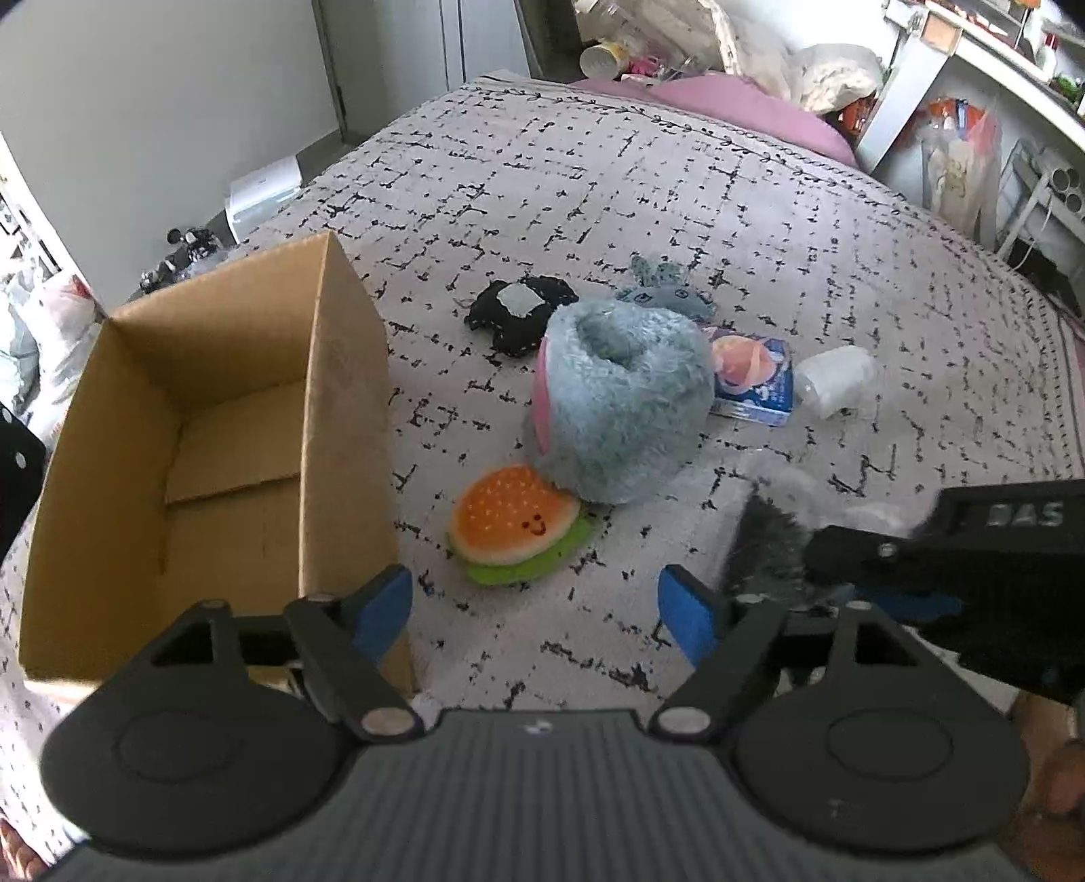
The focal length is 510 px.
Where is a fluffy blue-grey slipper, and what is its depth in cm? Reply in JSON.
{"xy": [621, 401], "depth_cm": 18.5}
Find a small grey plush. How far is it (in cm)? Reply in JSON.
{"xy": [668, 289], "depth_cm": 28.3}
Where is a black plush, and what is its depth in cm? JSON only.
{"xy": [519, 313], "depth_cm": 27.6}
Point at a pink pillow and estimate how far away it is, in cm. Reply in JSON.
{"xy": [746, 109], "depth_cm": 45.6}
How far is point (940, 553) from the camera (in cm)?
9.8
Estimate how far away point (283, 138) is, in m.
1.106
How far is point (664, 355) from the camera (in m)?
0.195
